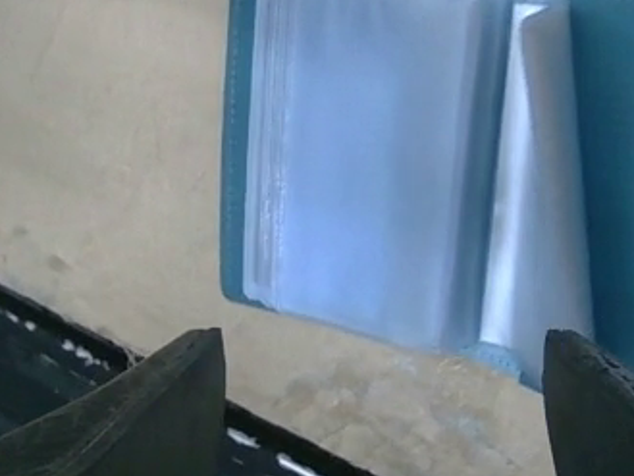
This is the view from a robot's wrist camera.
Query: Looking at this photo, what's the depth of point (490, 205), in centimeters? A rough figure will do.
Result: ~21 cm
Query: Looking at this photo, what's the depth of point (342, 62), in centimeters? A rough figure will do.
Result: ~22 cm
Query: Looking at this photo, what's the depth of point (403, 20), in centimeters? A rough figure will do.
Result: ~20 cm
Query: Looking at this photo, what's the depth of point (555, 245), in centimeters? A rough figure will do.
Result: ~20 cm
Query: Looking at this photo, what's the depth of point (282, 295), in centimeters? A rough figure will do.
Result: ~24 cm
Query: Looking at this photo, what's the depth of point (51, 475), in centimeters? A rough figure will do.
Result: ~8 cm
